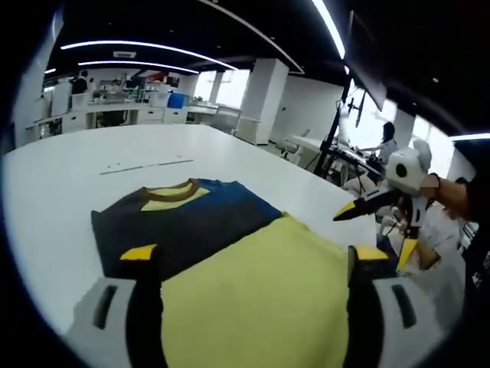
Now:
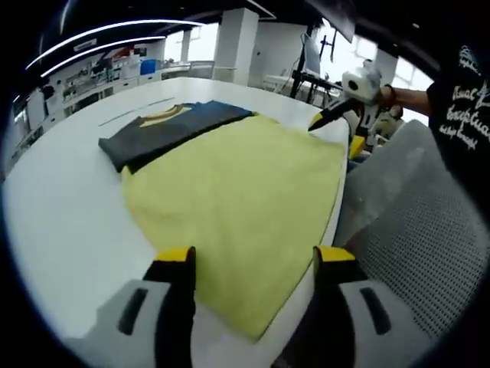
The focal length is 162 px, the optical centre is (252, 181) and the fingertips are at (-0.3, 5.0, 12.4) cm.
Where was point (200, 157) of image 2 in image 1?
[215, 300]
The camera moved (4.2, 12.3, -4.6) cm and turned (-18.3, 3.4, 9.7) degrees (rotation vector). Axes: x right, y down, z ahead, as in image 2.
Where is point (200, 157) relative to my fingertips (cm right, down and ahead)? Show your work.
Same point in image 1: (215, 300)
Lens distortion: too large to triangulate
Depth by eye ≈ 22.3 cm
Right of the camera ≈ -7.4 cm
Down from the camera ≈ -3.4 cm
From the fingertips = (right, down, depth) − fingertips = (-7.4, -3.4, 22.3) − (-0.3, 5.0, 12.4) = (-7.1, -8.4, 9.9) cm
Between the fingers? no
